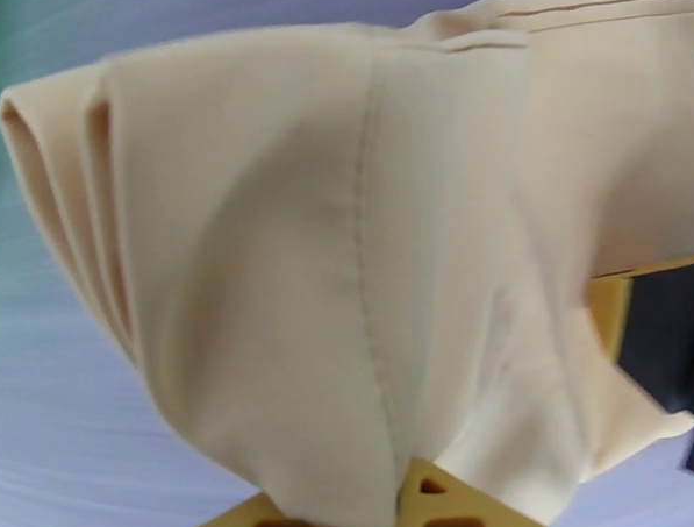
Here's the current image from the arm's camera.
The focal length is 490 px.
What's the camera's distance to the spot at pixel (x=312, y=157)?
6.3cm
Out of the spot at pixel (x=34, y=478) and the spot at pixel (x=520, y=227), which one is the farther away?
The spot at pixel (x=34, y=478)
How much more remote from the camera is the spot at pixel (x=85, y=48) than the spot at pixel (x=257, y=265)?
14.3cm
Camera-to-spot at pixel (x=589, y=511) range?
22.6cm
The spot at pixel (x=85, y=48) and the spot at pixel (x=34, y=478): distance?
27.9cm
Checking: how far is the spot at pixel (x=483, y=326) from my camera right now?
19.3cm
